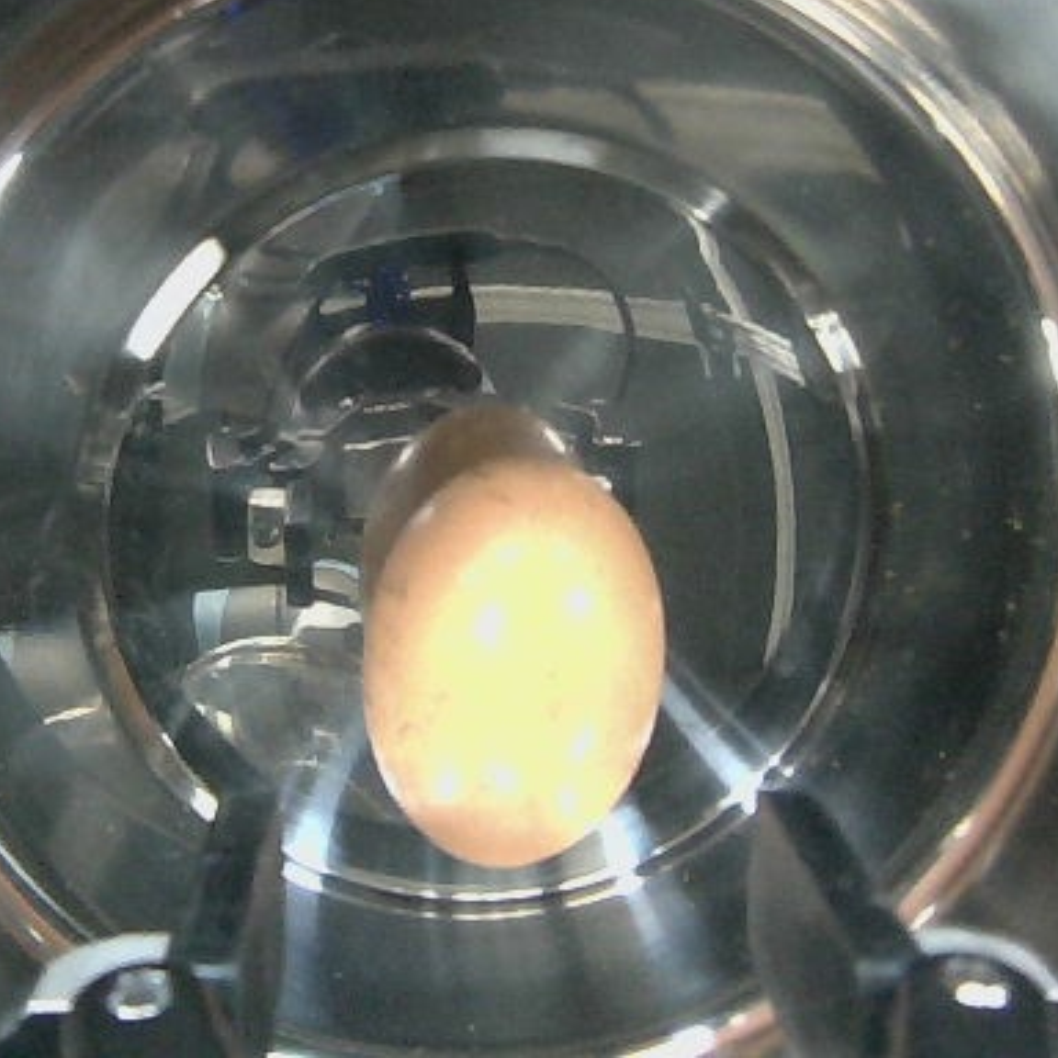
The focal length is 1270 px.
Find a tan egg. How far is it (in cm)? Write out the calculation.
Pixel: (513, 618)
Edges: (513, 458), (513, 863)
Apparent size = 863 - 458 = 405 px
Real size ~ 5.1 cm
Depth = focal length * real size / apparent size = 1270 * 5.1 / 405 = 16.0 cm
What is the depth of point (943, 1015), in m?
0.105
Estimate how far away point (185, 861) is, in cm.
21.7
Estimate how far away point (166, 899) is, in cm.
21.4
